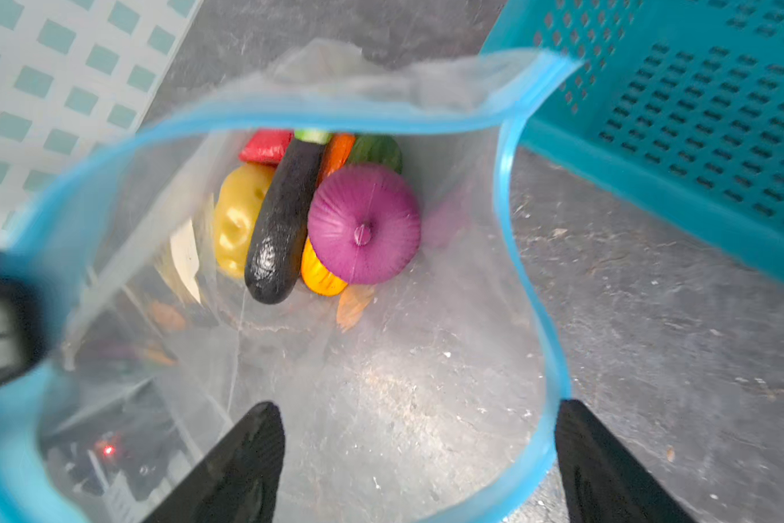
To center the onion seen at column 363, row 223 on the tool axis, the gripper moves 31 millimetres left and 23 millimetres down.
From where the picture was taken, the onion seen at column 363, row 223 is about 229 millimetres away.
